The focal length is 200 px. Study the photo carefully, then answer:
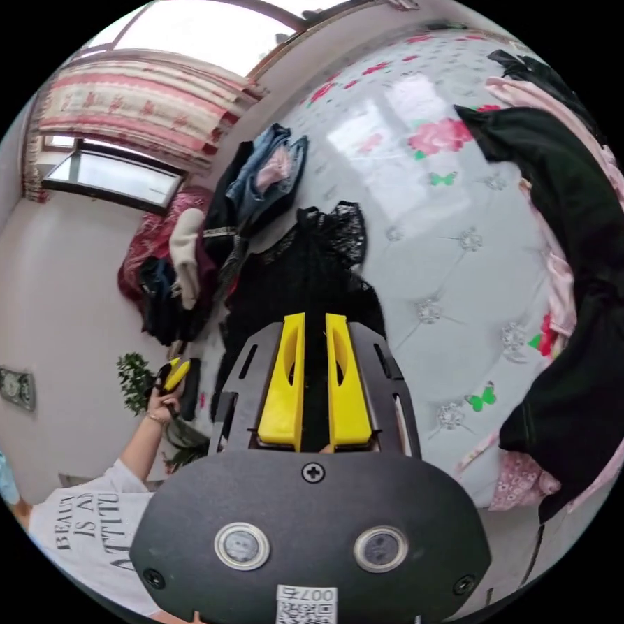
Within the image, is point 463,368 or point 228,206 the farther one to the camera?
point 228,206

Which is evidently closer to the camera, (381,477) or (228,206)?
(381,477)

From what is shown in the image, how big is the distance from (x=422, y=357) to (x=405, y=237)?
0.645ft

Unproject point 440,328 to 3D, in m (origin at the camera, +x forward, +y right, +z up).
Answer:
(0.236, 0.175, -0.021)

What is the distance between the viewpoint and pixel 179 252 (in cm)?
63.2

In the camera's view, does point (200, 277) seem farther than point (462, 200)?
Yes

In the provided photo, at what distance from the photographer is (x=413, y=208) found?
0.299 meters

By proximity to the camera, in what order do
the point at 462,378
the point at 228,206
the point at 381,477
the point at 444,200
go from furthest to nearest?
the point at 228,206 → the point at 444,200 → the point at 462,378 → the point at 381,477

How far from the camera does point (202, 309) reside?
858mm

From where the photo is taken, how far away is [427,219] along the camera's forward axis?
27.7 centimetres

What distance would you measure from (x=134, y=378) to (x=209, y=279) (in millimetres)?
963

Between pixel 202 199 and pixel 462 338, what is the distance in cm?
205.3

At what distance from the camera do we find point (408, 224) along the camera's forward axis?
0.988 feet

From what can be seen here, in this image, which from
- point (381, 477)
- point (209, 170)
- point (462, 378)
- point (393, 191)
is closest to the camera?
point (381, 477)

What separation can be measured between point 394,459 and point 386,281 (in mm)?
299

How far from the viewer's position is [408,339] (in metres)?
0.265

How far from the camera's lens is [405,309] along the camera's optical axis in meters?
0.278

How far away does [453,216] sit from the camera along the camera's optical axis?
246mm

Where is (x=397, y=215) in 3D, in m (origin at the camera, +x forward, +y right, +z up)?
(0.319, 0.156, 0.177)

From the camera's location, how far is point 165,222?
130.0cm

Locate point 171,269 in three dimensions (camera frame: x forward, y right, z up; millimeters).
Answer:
(785, -664, 210)

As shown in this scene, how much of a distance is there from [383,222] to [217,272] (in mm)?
630

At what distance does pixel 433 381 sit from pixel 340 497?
0.815 ft
